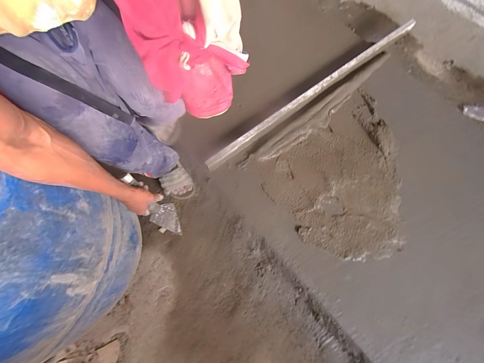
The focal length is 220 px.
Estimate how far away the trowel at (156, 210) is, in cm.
64.4
